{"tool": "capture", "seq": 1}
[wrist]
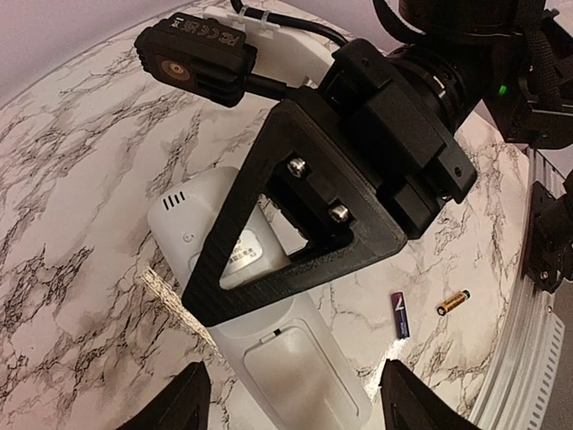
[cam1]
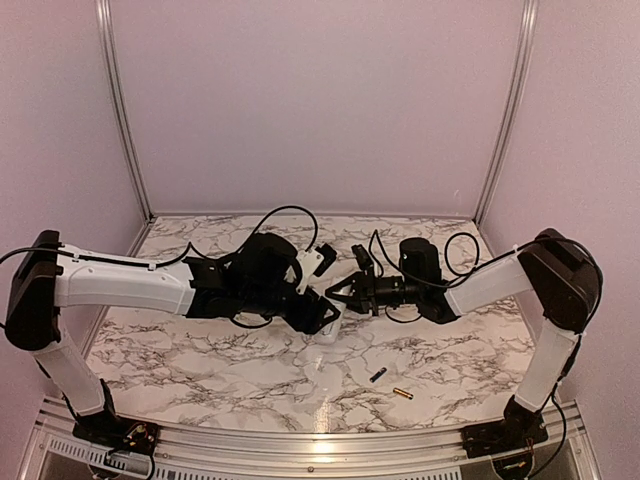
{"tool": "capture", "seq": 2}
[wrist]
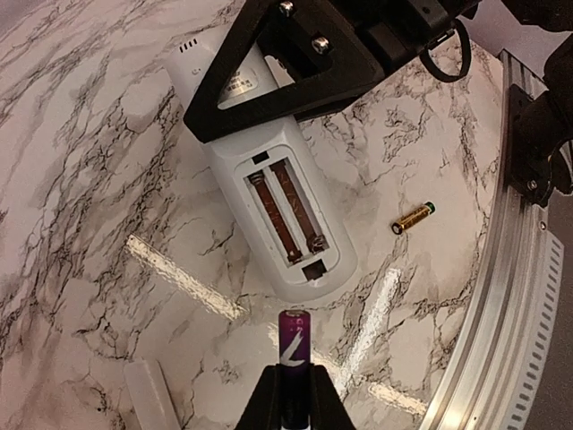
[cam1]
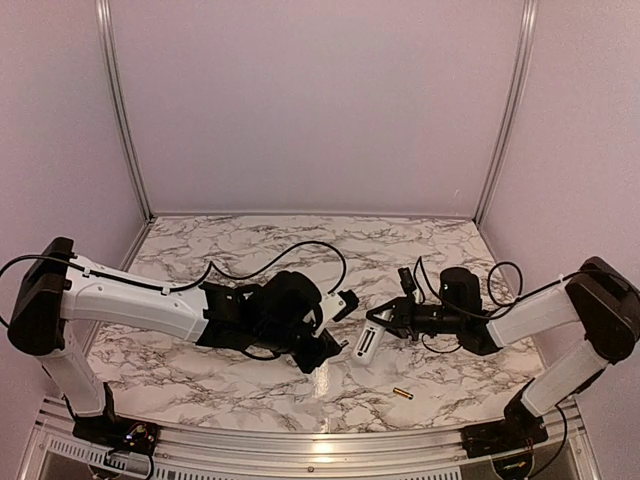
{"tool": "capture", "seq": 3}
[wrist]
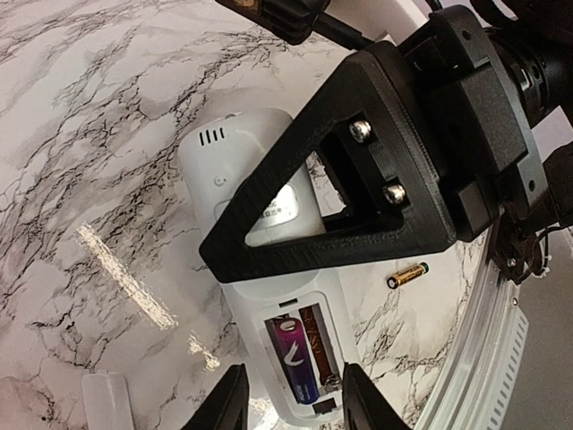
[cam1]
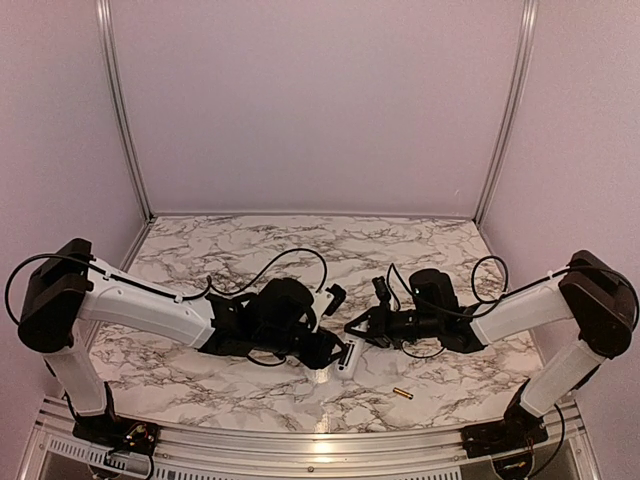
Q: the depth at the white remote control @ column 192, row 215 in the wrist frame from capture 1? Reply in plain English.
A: The z-distance from the camera to the white remote control @ column 192, row 215 in the wrist frame from capture 1 is 10.9 cm.
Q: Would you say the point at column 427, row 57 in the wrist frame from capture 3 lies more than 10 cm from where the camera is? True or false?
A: false
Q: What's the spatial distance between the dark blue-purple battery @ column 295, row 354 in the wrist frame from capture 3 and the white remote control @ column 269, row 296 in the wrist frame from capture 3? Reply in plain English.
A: The dark blue-purple battery @ column 295, row 354 in the wrist frame from capture 3 and the white remote control @ column 269, row 296 in the wrist frame from capture 3 sit about 2.8 cm from each other.
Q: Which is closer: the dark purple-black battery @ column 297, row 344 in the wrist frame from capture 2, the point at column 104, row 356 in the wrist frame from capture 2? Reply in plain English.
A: Of the two, the dark purple-black battery @ column 297, row 344 in the wrist frame from capture 2 and the point at column 104, row 356 in the wrist frame from capture 2, the one nearest the camera is the dark purple-black battery @ column 297, row 344 in the wrist frame from capture 2.
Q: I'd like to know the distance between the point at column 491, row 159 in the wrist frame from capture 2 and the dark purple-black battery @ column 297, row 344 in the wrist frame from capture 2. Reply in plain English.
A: Going straight from the point at column 491, row 159 in the wrist frame from capture 2 to the dark purple-black battery @ column 297, row 344 in the wrist frame from capture 2 covers 30.3 cm.
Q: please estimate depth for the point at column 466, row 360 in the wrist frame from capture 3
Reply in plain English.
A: Relative to the camera, the point at column 466, row 360 in the wrist frame from capture 3 sits at a depth of 22.8 cm.
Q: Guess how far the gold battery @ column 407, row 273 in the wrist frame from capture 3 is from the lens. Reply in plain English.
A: The camera is separated from the gold battery @ column 407, row 273 in the wrist frame from capture 3 by 22.8 cm.
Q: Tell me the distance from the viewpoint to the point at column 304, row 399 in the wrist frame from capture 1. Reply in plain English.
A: The camera is separated from the point at column 304, row 399 in the wrist frame from capture 1 by 11.0 cm.
